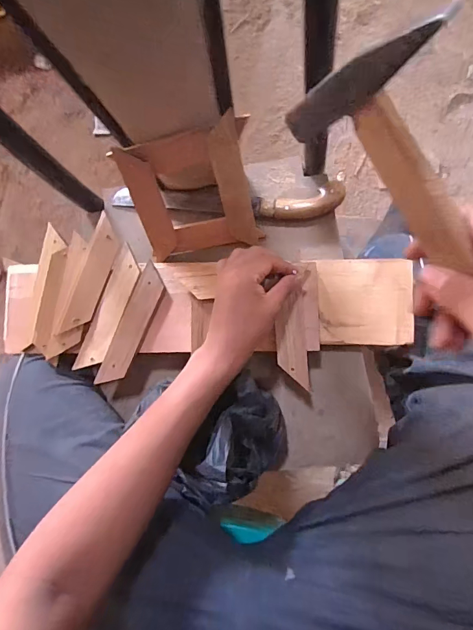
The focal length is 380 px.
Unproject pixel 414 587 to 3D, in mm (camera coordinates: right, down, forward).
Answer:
(154, 234, 327)

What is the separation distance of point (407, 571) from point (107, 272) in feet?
1.505

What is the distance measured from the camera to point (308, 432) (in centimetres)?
49.1

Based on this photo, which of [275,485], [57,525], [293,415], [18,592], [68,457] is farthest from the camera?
[275,485]

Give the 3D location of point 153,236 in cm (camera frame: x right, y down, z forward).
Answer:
(-11.2, -10.7, 51.3)

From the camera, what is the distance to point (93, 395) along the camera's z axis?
0.498 meters

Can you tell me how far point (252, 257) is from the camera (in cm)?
41.6

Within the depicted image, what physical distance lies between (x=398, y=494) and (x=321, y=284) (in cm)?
25.1

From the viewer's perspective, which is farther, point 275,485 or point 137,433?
point 275,485

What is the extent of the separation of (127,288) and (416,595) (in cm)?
43.8

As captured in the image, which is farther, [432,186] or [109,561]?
[109,561]

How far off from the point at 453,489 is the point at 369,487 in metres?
0.084

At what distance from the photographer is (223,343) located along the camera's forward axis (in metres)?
0.393

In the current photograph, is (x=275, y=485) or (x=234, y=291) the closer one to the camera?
(x=234, y=291)

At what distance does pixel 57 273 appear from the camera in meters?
0.507

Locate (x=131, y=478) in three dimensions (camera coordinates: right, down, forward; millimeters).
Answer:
(-95, 147, 351)

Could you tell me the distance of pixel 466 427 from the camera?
338 millimetres

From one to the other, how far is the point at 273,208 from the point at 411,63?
79.7cm

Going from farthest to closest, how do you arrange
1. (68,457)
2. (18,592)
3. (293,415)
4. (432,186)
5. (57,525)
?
(293,415) → (68,457) → (57,525) → (18,592) → (432,186)

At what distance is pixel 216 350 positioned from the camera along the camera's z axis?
1.291 feet

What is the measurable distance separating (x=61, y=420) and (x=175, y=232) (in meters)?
0.276

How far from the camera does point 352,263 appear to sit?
1.592 feet

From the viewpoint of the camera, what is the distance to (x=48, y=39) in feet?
1.093
